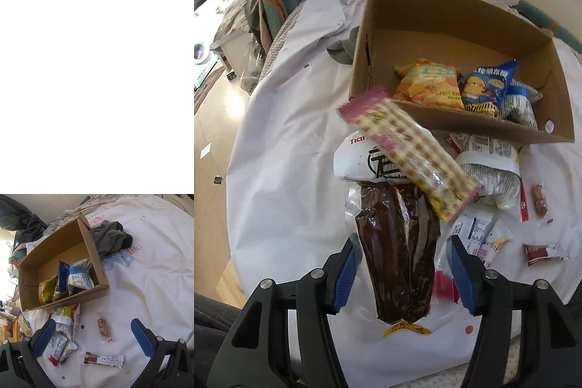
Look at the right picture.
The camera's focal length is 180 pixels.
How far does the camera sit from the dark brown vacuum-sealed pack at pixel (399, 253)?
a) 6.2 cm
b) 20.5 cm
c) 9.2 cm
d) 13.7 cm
c
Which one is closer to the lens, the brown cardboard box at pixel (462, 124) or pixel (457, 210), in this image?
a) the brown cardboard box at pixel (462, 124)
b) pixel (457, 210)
b
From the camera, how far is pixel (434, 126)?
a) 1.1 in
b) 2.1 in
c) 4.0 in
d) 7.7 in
d
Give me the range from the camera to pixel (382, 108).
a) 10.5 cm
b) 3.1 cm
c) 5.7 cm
a
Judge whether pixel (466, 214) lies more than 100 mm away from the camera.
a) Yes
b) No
a
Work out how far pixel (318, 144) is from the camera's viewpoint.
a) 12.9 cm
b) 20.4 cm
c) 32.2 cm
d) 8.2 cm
b
